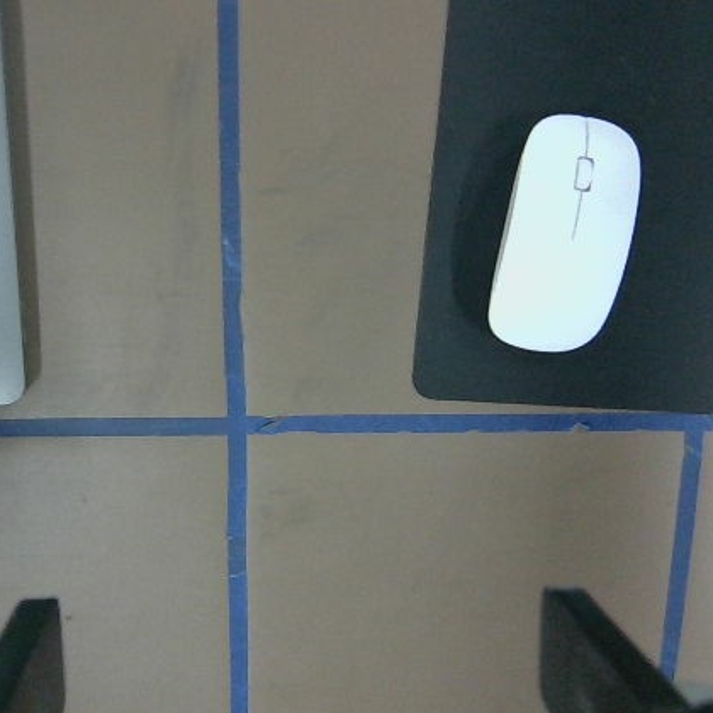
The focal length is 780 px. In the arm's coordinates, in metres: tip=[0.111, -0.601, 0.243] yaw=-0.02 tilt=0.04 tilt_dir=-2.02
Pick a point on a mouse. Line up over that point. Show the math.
Mouse: pixel (567, 233)
Going straight down, the gripper lands at: (271, 377)
Gap right in the picture: about 0.138 m
Gap up in the picture: about 0.071 m
Picture right, in the arm's axes = (cos(yaw), sin(yaw)) = (cos(-0.02), sin(-0.02)) = (1.000, -0.020)
Picture up, in the arm's axes = (-sin(yaw), cos(yaw)) = (0.020, 1.000)
Move = gap right * picture right + gap up * picture up = 0.138 * (1.000, -0.020) + 0.071 * (0.020, 1.000) = (0.139, 0.068) m
Goal = tip + move = (0.111, -0.601) + (0.139, 0.068) = (0.250, -0.533) m
Distance to move = sqrt(0.139^2 + 0.068^2) = 0.155 m
Lined up to begin with (within 0.02 m)? 0.155 >= 0.02, so no
